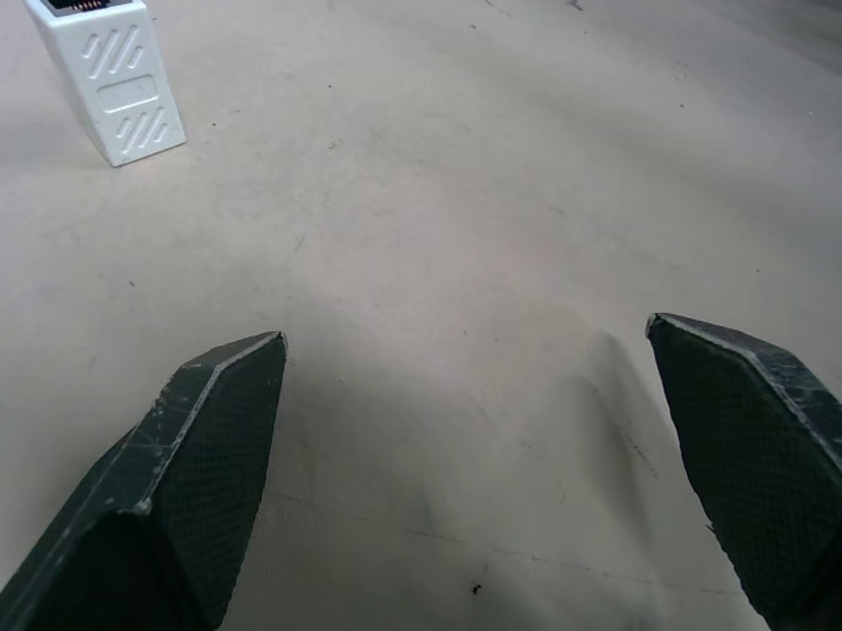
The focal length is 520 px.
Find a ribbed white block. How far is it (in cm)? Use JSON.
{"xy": [108, 75], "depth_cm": 12.0}
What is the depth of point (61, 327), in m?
0.10
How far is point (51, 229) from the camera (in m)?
0.12
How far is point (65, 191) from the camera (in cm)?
12.6
